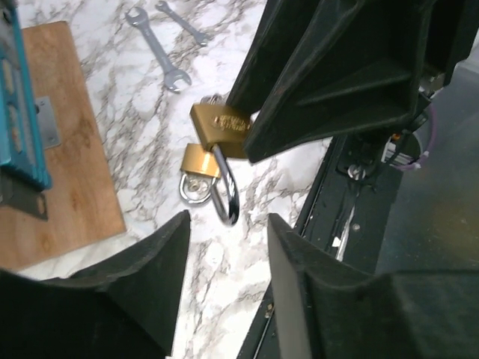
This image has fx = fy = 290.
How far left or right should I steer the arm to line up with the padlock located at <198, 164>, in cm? 6.2 left
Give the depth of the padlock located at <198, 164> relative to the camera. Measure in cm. 47.1
